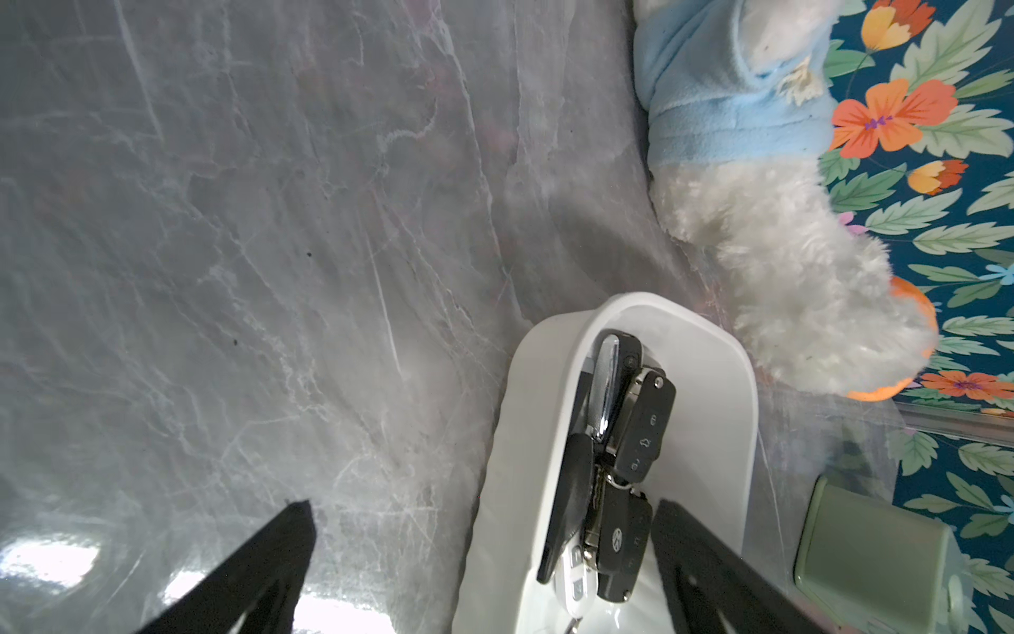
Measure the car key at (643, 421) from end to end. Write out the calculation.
Actual span ≈ 6.4 cm
Edge pixels: (620, 479), (662, 375)
Span in the image = √((662 - 620)² + (479 - 375)²) = 112 px
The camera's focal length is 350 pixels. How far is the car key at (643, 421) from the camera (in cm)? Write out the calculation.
Depth = focal length × actual span / span in the image = 350 × 6.4 / 112 = 20.0 cm
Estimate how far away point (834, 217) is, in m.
0.183
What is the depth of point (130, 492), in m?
0.128
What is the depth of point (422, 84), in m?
0.180
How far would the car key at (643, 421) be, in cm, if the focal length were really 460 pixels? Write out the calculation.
Depth = focal length × actual span / span in the image = 460 × 6.4 / 112 = 26.3 cm
